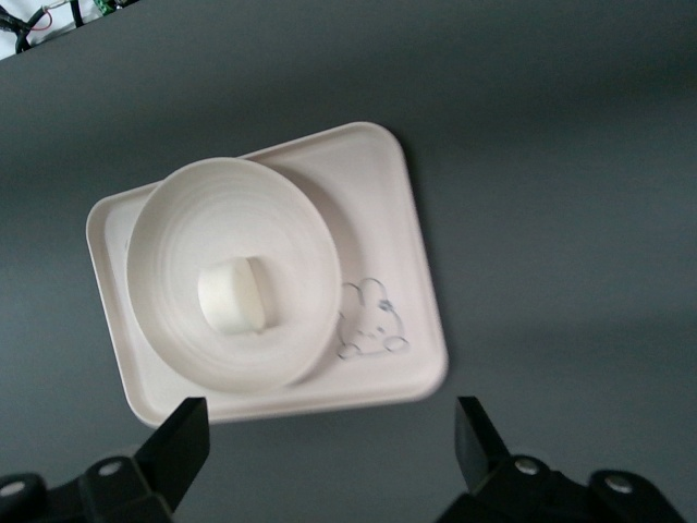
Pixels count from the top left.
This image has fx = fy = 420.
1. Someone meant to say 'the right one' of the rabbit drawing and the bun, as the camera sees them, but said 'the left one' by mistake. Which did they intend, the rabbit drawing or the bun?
The rabbit drawing
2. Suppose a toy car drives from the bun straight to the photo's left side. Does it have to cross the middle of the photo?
No
